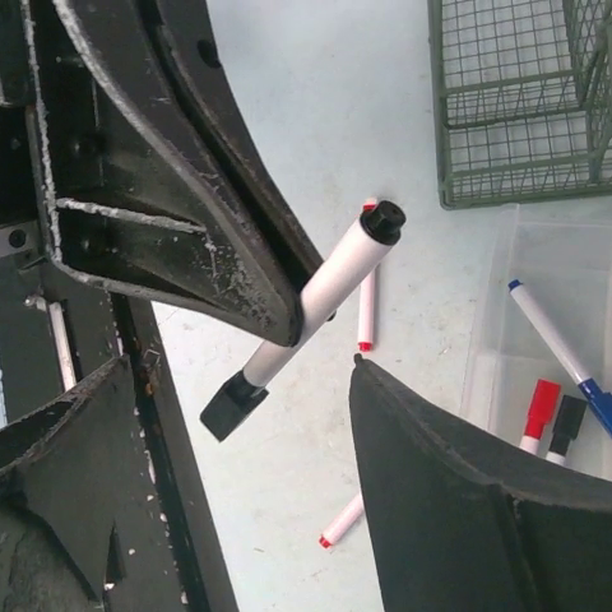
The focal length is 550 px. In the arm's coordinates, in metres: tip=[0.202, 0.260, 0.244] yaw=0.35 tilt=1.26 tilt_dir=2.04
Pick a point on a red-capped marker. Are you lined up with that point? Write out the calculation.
Red-capped marker: at (547, 389)
Spot straight below the gripper: (260, 380)
Error right in the image ~ 0.107 m
Error up in the image ~ 0.027 m
Image right, in the arm's axes = (cos(yaw), sin(yaw)) = (cos(0.35), sin(0.35)) = (0.939, 0.343)
Image up, in the arm's axes = (-sin(yaw), cos(yaw)) = (-0.343, 0.939)
Move = error right * image right + error up * image up = 0.107 * (0.939, 0.343) + 0.027 * (-0.343, 0.939) = (0.091, 0.062) m
Target = tip + move = (0.202, 0.260) + (0.091, 0.062) = (0.293, 0.322) m
Distance to move = sqrt(0.091**2 + 0.062**2) = 0.110 m
Lined up (within 0.02 m)? 0.110 >= 0.02, so no
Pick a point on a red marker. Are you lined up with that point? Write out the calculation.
Red marker: at (364, 324)
Spot straight below the gripper: (260, 380)
Error right in the image ~ 0.004 m
Error up in the image ~ 0.082 m
Image right, in the arm's axes = (cos(yaw), sin(yaw)) = (cos(0.35), sin(0.35)) = (0.939, 0.343)
Image up, in the arm's axes = (-sin(yaw), cos(yaw)) = (-0.343, 0.939)
Move = error right * image right + error up * image up = 0.004 * (0.939, 0.343) + 0.082 * (-0.343, 0.939) = (-0.024, 0.078) m
Target = tip + move = (0.202, 0.260) + (-0.024, 0.078) = (0.178, 0.338) m
Distance to move = sqrt((-0.024)**2 + 0.078**2) = 0.082 m
Lined up (within 0.02 m)? 0.082 >= 0.02, so no
